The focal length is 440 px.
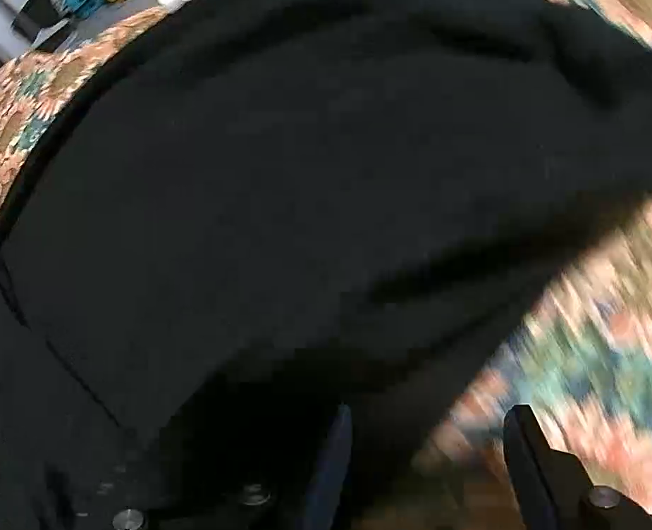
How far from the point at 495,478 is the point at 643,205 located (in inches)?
4.95

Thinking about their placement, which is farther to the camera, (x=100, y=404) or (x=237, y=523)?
(x=100, y=404)

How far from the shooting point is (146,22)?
0.978 ft

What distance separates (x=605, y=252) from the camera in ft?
0.47

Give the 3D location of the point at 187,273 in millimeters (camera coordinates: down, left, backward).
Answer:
(3, 51, -155)

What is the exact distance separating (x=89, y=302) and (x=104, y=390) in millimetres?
37

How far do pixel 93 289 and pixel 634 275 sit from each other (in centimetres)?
22.1

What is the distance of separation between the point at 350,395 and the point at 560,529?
8.5 cm

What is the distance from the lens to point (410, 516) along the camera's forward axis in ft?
0.44

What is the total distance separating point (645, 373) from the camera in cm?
12.3

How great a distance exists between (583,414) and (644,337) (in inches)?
1.51

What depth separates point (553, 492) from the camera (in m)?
0.07

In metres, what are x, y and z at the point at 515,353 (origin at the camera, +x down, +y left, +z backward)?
(0.031, -0.066, -0.139)

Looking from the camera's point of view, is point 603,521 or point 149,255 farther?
point 149,255

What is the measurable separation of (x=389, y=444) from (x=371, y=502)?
28mm

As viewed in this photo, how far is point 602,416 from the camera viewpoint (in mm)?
125

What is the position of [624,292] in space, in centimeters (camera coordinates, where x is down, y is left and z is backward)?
(0.9, -11.2, -13.5)

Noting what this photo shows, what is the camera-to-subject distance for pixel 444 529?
0.424 ft

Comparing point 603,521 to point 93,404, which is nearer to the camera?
point 603,521

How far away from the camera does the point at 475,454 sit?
13.3cm

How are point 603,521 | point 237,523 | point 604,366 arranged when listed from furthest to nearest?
point 604,366 → point 237,523 → point 603,521

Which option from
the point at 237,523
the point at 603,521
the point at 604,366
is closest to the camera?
the point at 603,521

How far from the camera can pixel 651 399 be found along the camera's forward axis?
0.12 metres
